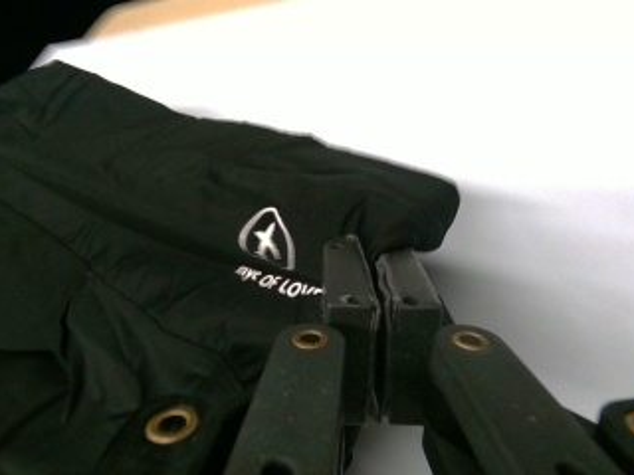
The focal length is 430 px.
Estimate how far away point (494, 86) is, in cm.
19.8
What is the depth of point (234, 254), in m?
0.174
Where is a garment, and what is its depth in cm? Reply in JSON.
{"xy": [111, 270], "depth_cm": 20.0}
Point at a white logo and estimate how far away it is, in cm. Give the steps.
Location: (266, 242)
Opposite edges: (263, 259), (280, 219)
Apparent size = sqrt((280 - 263)**2 + (259 - 219)**2) = 43 px
Actual size ~ 1.7 cm
Distance = focal length * actual size / apparent size = 430 * 1.7 / 43 = 17.0 cm
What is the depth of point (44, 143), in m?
0.243
